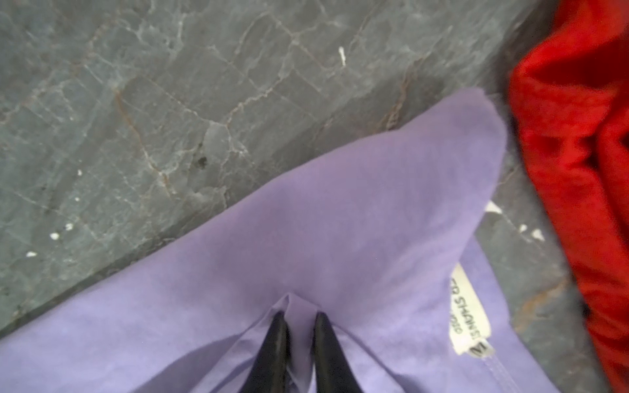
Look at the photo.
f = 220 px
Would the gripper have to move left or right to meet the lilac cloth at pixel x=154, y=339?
Going by the photo, left.
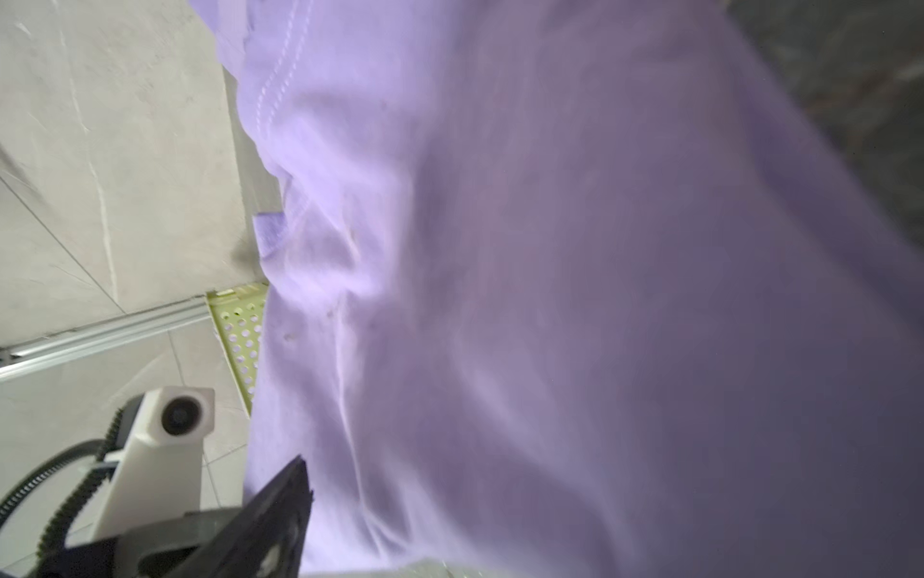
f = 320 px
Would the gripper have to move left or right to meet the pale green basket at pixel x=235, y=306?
Going by the photo, left.
